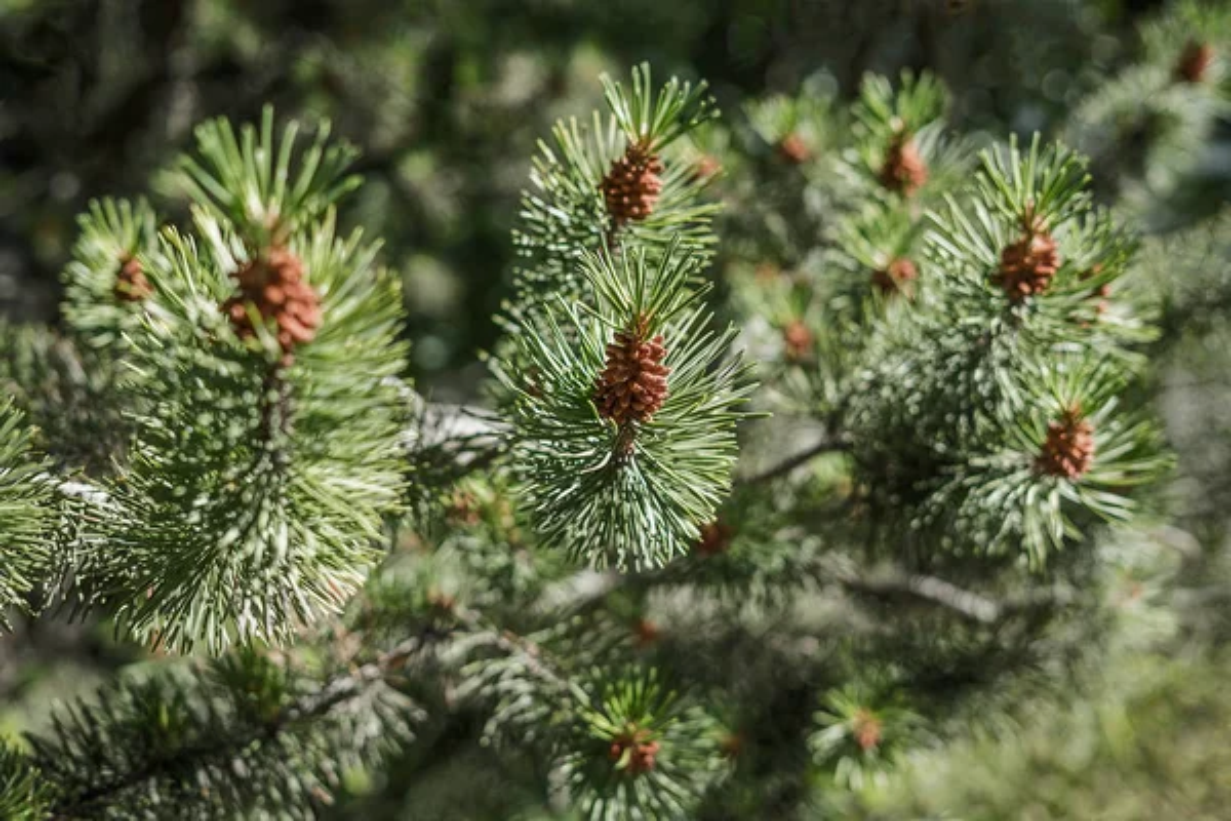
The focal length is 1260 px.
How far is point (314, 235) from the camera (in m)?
0.349
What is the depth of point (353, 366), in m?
0.350
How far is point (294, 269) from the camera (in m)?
0.336
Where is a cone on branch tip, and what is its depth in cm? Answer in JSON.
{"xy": [275, 300], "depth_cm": 33.5}
